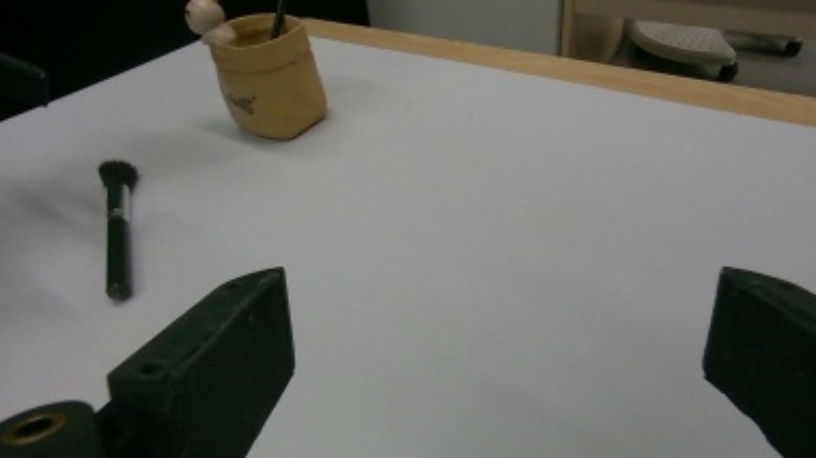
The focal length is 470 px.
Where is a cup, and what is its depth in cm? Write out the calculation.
Position in the image: (270, 84)
Opposite edges: (223, 91), (316, 62)
Size in the image = √((316 - 223)² + (91 - 62)²) = 97 px
Real size ≈ 7.5 cm
Depth = focal length × real size / size in the image = 470 × 7.5 / 97 = 36.3 cm
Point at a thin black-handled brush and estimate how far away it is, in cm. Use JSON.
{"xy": [119, 173], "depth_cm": 34.8}
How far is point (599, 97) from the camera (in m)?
0.394
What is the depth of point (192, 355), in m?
0.063
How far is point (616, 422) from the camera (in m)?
0.194
